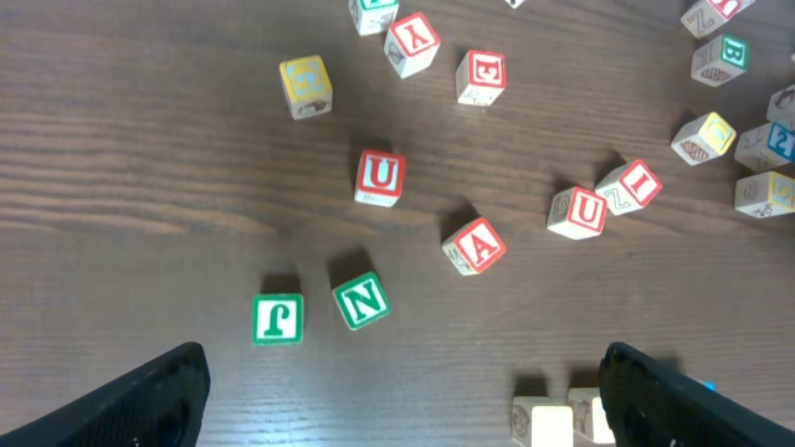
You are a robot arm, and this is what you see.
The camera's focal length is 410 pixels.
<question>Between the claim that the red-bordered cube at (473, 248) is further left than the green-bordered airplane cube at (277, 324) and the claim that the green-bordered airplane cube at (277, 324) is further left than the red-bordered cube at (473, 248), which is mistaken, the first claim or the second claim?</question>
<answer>the first claim</answer>
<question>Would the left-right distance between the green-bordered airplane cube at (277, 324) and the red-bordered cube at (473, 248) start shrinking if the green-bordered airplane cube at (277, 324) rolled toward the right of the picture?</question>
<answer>yes</answer>
